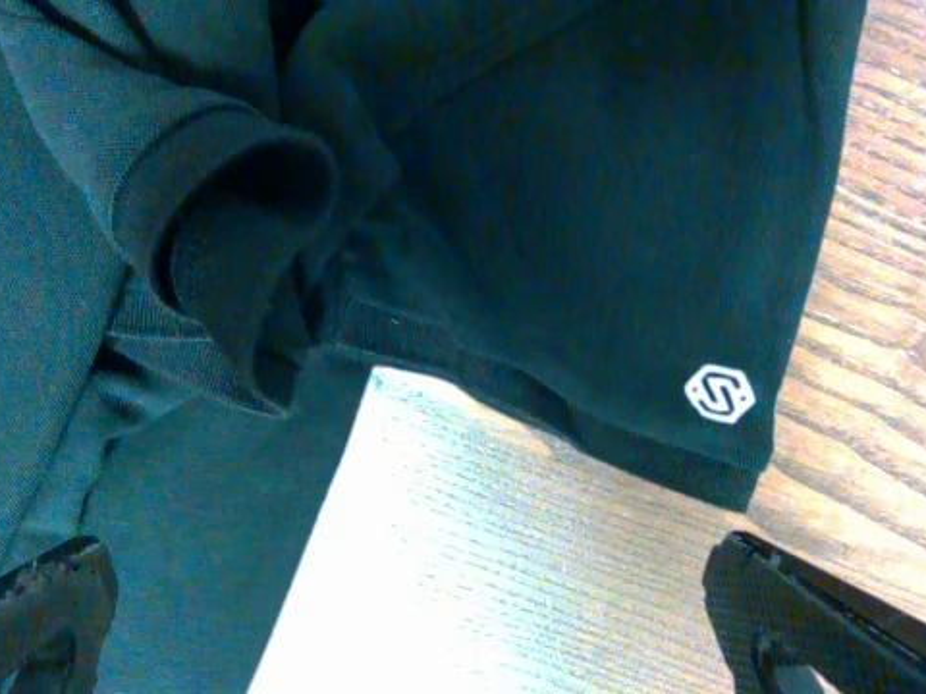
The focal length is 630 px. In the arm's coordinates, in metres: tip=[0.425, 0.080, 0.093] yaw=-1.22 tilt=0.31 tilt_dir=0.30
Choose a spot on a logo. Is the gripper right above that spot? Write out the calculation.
Logo: at (718, 386)
Going straight down, the gripper lands at: (403, 409)
Gap right in the picture ~ 0.094 m
Gap up in the picture ~ 0.009 m
Picture right, in the arm's axes = (cos(yaw), sin(yaw)) = (cos(-1.22), sin(-1.22)) = (0.344, -0.939)
Picture up, in the arm's axes = (-sin(yaw), cos(yaw)) = (0.939, 0.344)
Move = gap right * picture right + gap up * picture up = 0.094 * (0.344, -0.939) + 0.009 * (0.939, 0.344) = (0.041, -0.085) m
Goal = tip + move = (0.425, 0.080) + (0.041, -0.085) = (0.466, -0.005) m
Distance to move = sqrt(0.041**2 + (-0.085)**2) = 0.094 m
Lined up (within 0.02 m)? 0.094 >= 0.02, so no
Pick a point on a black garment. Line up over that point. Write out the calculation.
Black garment: at (487, 193)
Going straight down, the gripper lands at: (403, 409)
Gap right in the picture ~ 0.023 m
Gap up in the picture ~ 0.065 m
Picture right, in the arm's axes = (cos(yaw), sin(yaw)) = (cos(-1.22), sin(-1.22)) = (0.344, -0.939)
Picture up, in the arm's axes = (-sin(yaw), cos(yaw)) = (0.939, 0.344)
Move = gap right * picture right + gap up * picture up = 0.023 * (0.344, -0.939) + 0.065 * (0.939, 0.344) = (0.069, 0.001) m
Goal = tip + move = (0.425, 0.080) + (0.069, 0.001) = (0.494, 0.081) m
Distance to move = sqrt(0.069**2 + 0.001**2) = 0.069 m
Lined up to begin with (within 0.02 m)? 0.069 >= 0.02, so no
